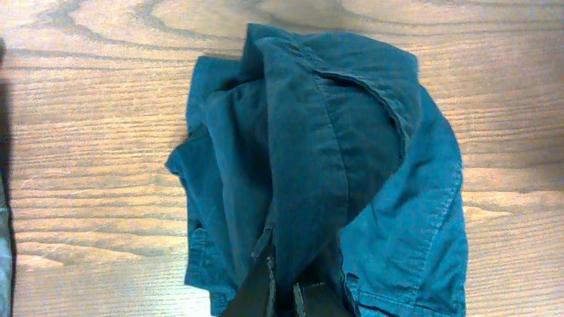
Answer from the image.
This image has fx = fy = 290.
Question: Report the point-to-point distance between the surface at (x=486, y=278) and the surface at (x=137, y=145). Answer in centimetres. Number only.
Answer: 37

Question: Report the point-to-point distance between the surface at (x=416, y=204) and the surface at (x=524, y=198). Answer in centimetres. Number only.
Answer: 12

Question: Report the point-to-point distance between the surface at (x=546, y=298) and the surface at (x=166, y=97). Answer in centimetres. Number only.
Answer: 43

